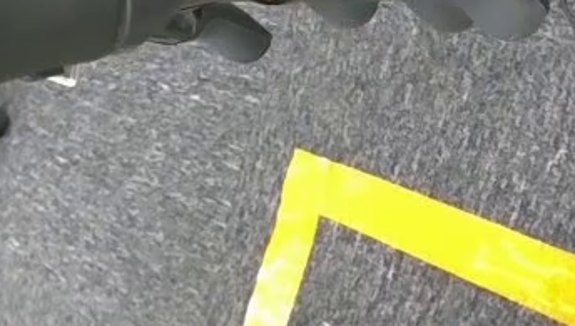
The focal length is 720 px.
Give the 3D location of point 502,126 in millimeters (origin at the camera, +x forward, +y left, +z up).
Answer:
(617, -187, 32)

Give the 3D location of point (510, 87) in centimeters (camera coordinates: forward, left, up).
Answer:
(61.6, -19.3, 6.5)

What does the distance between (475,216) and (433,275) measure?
6.8cm

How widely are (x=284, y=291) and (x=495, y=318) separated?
0.785 feet

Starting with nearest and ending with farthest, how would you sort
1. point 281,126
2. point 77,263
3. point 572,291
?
point 572,291 → point 281,126 → point 77,263

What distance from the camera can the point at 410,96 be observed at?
0.679 meters

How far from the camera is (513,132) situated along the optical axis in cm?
61.0

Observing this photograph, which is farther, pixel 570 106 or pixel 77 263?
pixel 77 263

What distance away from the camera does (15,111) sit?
3.647ft

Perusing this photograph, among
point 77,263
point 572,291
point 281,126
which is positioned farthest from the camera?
point 77,263

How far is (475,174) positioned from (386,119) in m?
0.108

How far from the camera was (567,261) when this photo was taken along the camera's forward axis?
0.570 metres

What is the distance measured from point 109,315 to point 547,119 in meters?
0.616

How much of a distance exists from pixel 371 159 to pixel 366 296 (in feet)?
0.437

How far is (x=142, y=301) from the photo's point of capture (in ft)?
2.970

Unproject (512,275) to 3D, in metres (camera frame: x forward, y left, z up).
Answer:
(0.598, -0.193, -0.096)

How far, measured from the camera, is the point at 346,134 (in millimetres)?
722

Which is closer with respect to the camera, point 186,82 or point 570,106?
point 570,106

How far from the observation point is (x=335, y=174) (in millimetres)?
726

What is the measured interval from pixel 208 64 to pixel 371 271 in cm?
32.3

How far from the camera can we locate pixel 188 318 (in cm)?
85.1

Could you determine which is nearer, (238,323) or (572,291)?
(572,291)

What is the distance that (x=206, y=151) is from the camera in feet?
2.786
